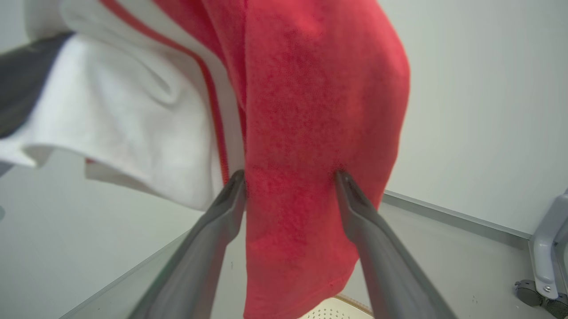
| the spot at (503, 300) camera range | 537 millimetres. |
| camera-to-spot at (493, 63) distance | 520 millimetres. |
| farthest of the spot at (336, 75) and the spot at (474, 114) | The spot at (474, 114). |
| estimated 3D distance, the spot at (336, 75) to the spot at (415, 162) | 773 millimetres. |
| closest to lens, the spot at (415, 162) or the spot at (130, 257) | The spot at (130, 257). |
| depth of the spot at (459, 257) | 660 millimetres. |
